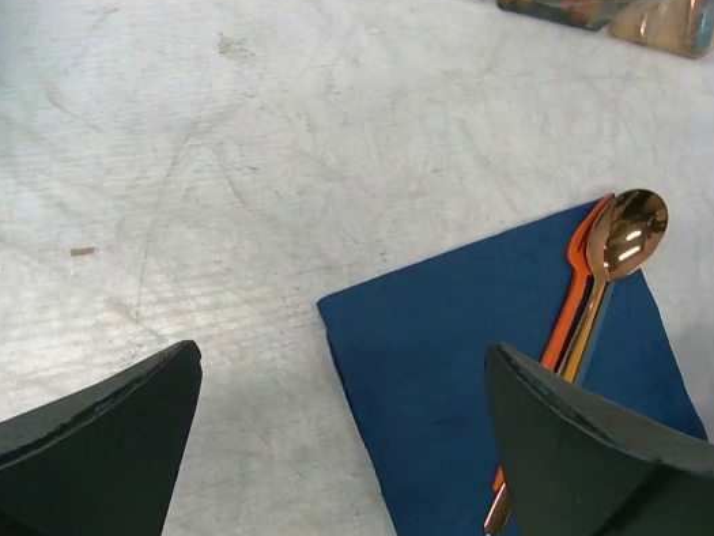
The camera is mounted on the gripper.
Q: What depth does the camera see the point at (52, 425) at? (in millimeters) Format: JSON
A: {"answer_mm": 86}
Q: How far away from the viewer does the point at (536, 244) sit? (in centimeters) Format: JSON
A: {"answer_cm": 30.8}
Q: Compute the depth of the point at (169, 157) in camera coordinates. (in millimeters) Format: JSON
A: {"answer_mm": 269}
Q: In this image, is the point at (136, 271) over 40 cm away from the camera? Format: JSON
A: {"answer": false}
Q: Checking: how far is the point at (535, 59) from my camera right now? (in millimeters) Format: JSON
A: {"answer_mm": 332}
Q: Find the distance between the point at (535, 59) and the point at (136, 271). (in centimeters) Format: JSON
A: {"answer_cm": 26.3}
